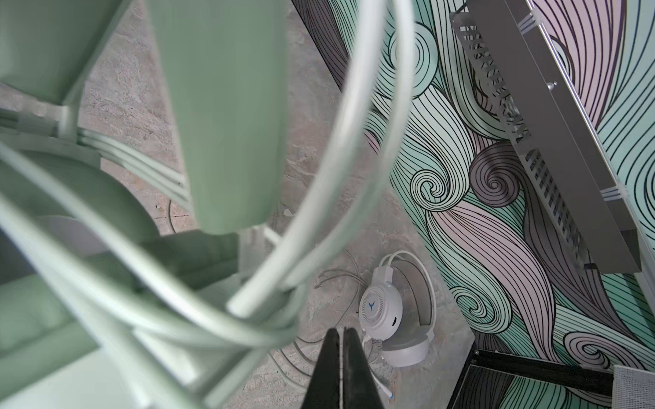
Determine the distance from the surface at [415, 306] to the surface at [321, 54]. [centimeters]
=> The segment joining the surface at [415, 306] and the surface at [321, 54] has a length of 67.8 centimetres.
From where the camera stands, is the surface at [605, 47] or the surface at [489, 113] closer?
=> Between the surface at [489, 113] and the surface at [605, 47], the nearer to the camera turns out to be the surface at [605, 47].
Tell me how much more distant the surface at [415, 306] is than the surface at [109, 81]. [centimeters]
=> From the camera, the surface at [415, 306] is more distant than the surface at [109, 81] by 20.7 centimetres.
Does the surface at [453, 327] appear closer to the camera than the surface at [572, 316] in this picture? Return a boolean.
=> false
Checking: how far is the surface at [321, 54] from my camera right now? [centimeters]
=> The surface at [321, 54] appears at a camera distance of 68.9 centimetres.
Estimate, in the real 3D scene, the distance from the surface at [109, 81] to the surface at [489, 113]. [centimeters]
=> The direct distance between the surface at [109, 81] and the surface at [489, 113] works out to 66.4 centimetres.
how far the surface at [453, 327] from the surface at [572, 316]
[centimeters]
=> The straight-line distance between the surface at [453, 327] and the surface at [572, 316] is 25.1 centimetres.
